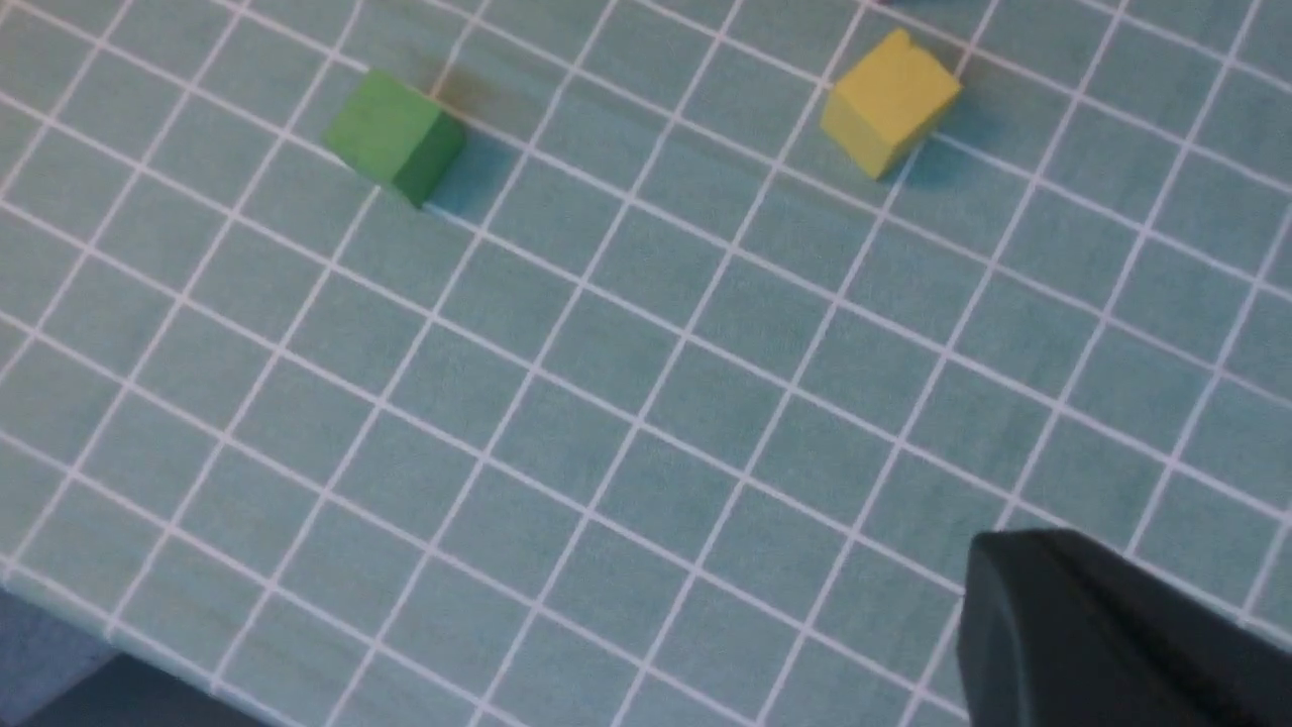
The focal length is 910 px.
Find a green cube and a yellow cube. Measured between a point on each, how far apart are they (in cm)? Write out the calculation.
Green cube: pixel (392, 134), depth ~ 36.1 cm
Yellow cube: pixel (894, 94), depth ~ 35.2 cm
Difference in the image plane ~ 19.6 cm
Depth difference = 36.1 - 35.2 = 0.9 cm
Straight-line distance = sqrt(difference in the image plane**2 + depth difference**2) = sqrt(19.6**2 + 0.9**2) = 19.6 cm
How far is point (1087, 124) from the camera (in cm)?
38.2
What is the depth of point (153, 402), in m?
0.39
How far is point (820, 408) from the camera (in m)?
0.37
